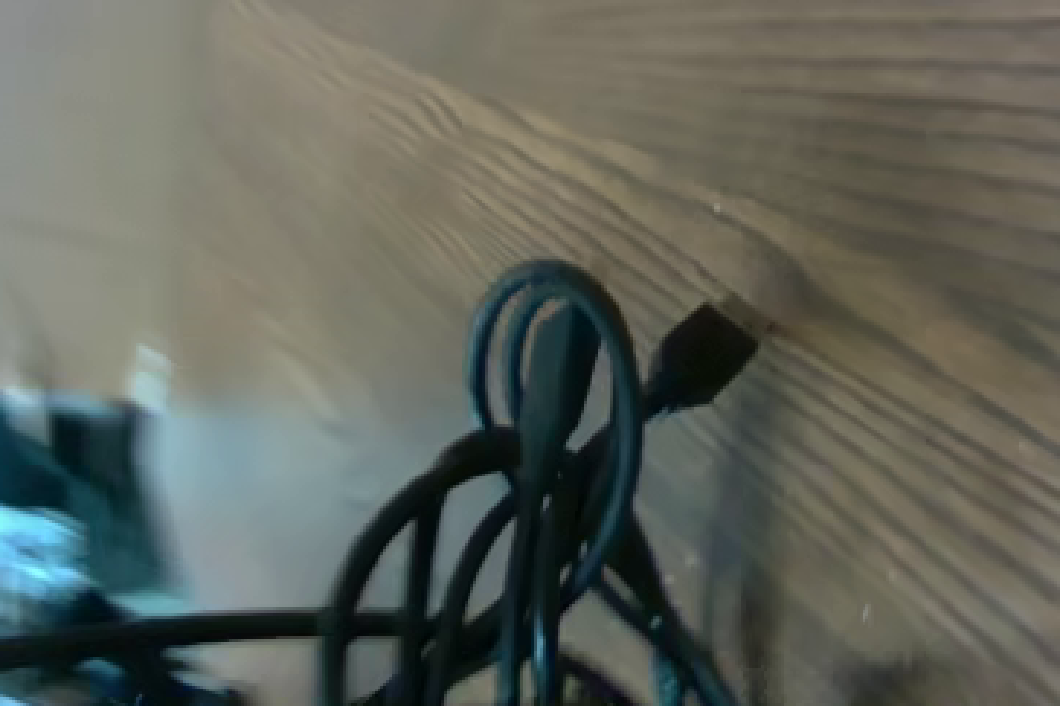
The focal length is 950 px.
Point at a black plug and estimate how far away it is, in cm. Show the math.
Location: (707, 347)
Edges: (666, 335), (721, 391)
Apparent span = sqrt((721 - 666)^2 + (391 - 335)^2) = 78 px
Actual span: about 1.9 cm
Distance = focal length * actual span / apparent span = 950 * 1.9 / 78 = 23.1 cm
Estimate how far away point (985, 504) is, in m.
0.170
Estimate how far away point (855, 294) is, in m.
0.197
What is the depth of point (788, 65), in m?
0.217
